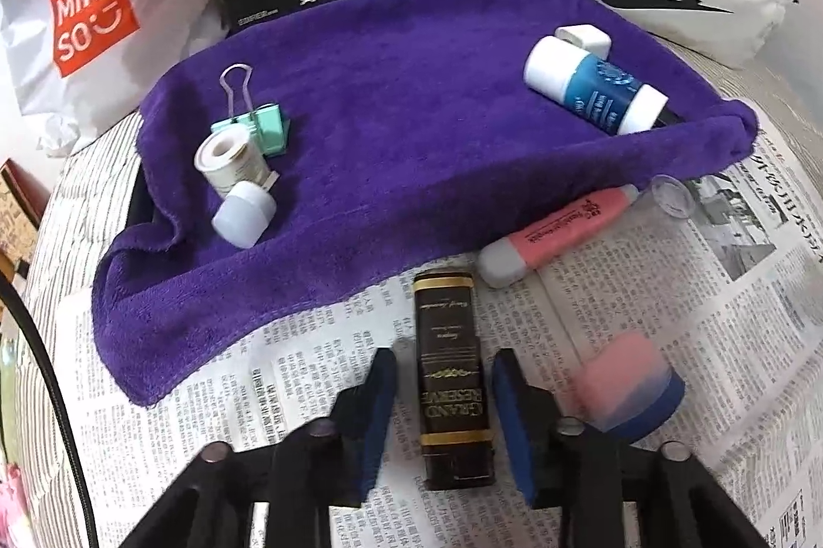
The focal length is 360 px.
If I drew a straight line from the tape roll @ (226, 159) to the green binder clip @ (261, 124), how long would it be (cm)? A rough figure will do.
4cm or so.

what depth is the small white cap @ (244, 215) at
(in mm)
Looks like 131mm.

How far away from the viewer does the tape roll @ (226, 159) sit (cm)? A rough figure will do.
Looks like 13cm.

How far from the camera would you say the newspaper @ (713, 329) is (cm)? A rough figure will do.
I'd say 13cm.

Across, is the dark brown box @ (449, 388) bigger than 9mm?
Yes

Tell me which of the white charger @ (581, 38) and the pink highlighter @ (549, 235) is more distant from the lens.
It's the white charger.

